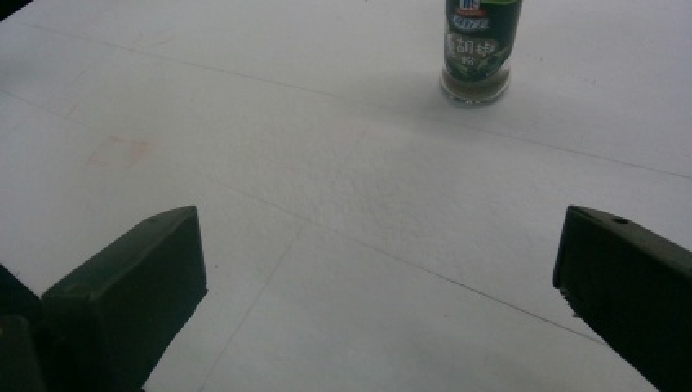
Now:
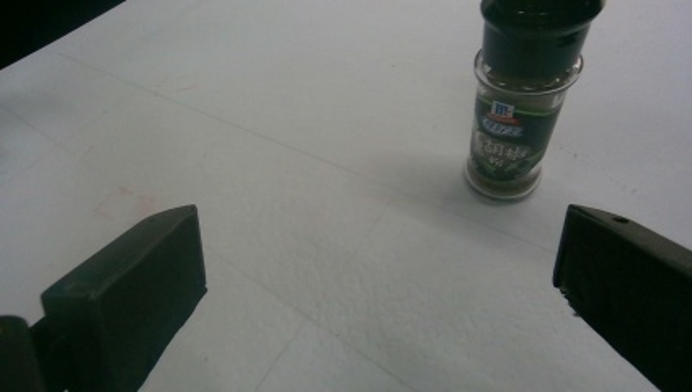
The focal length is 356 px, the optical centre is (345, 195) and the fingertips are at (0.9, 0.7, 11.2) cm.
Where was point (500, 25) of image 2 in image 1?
out of view
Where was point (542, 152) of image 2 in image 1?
[510, 47]
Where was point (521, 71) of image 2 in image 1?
out of view
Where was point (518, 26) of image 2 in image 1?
out of view
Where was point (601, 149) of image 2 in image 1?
[563, 51]
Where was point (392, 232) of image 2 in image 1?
[378, 142]
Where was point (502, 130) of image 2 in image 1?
[471, 25]
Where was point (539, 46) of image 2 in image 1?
out of view
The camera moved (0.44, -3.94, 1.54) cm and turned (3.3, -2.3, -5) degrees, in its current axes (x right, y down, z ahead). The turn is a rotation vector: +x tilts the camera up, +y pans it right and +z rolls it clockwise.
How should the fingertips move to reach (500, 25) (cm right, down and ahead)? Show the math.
Same point in image 1: out of view, so can't triangulate
Depth by eye ≈ 13.4 cm
Right of the camera = (x - centre x) × depth / focal length = (500 - 345) × 13.4 / 356 = 5.8 cm
Down from the camera = (y - centre y) × depth / focal length = (25 - 195) × 13.4 / 356 = -6.4 cm
Offset = (right, down, depth) - fingertips = (5.8, -6.4, 13.4) - (0.9, 0.7, 11.2) = (4.9, -7.1, 2.2) cm
Would the fingertips close on that exact spot? no
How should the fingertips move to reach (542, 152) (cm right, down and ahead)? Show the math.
Same point in image 1: (510, 47)
Lens distortion: small
Corrected for the turn = (510, 47) rotated by (-3.3, 2.3, 5) degrees = (535, 83)
Parallax in y = 83 - 152 = -69 px
Pixels from centre = 83 - 195 = -112 px
Depth = (focal length × move down - pixels from centre × move ahead) / parallax = (356 × (-3.94) - (-112) × 1.54) / (-69) = (-1402.64 - (-172.48)) / (-69) = -1230.16 / (-69) = 17.8 cm
Right of the camera = (x - centre x) × depth / focal length = (542 - 345) × 17.8 / 356 = 9.9 cm
Down from the camera = (y - centre y) × depth / focal length = (152 - 195) × 17.8 / 356 = -2.1 cm
Offset = (right, down, depth) - fingertips = (9.9, -2.1, 17.8) - (0.9, 0.7, 11.2) = (9.0, -2.8, 6.6) cm
Would the fingertips close on that exact spot? no
